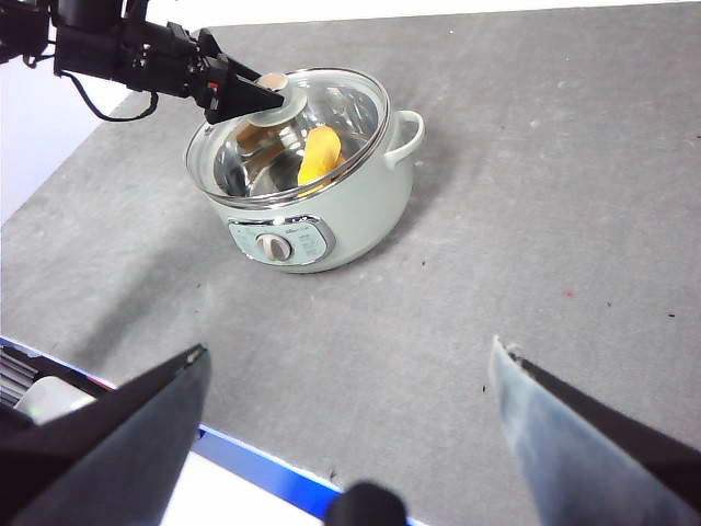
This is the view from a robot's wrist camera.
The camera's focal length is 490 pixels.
Distance from the fingertips to the pot at x=319, y=186: 0.380 m.
